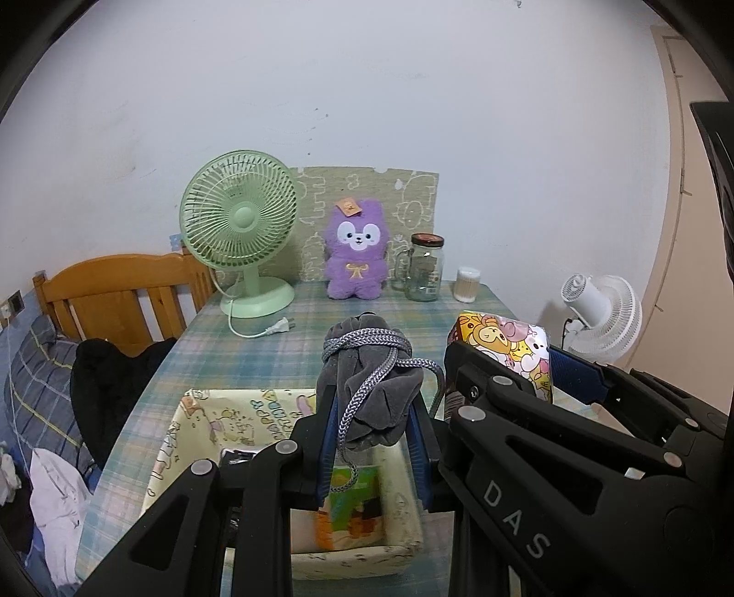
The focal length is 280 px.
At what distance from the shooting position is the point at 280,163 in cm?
40.5

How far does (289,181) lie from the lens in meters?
0.43

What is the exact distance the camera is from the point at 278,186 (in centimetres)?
42.5

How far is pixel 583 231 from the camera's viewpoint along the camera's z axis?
2.267 feet

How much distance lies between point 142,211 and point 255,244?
0.45 m

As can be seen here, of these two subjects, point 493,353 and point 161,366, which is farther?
point 161,366

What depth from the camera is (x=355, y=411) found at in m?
0.10

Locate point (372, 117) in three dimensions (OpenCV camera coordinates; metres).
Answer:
(0.006, -0.455, 0.513)

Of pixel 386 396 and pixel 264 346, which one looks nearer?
pixel 386 396

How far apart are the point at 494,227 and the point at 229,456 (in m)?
0.75

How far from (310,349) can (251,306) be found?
0.18 metres

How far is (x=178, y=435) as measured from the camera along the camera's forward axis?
0.19 m

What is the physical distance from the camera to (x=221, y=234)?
16.02 inches

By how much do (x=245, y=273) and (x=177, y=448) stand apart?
1.445ft

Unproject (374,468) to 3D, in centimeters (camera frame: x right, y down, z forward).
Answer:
(0.4, 12.7, 22.1)

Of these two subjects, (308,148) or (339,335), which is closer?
(339,335)

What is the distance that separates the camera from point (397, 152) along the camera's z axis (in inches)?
22.12
